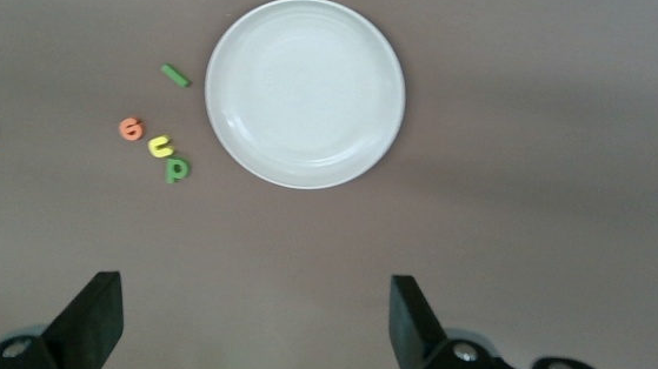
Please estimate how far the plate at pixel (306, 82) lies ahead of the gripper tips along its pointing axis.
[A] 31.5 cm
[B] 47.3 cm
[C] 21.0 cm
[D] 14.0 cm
[A]
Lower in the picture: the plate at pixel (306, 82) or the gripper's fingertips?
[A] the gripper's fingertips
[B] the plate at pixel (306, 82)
[A]
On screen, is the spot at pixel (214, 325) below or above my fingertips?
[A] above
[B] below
[B]
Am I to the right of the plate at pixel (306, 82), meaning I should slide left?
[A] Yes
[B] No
[B]
